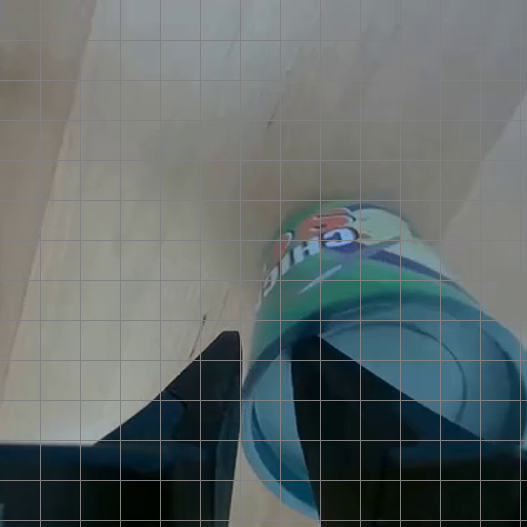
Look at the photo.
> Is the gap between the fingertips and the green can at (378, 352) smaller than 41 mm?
yes
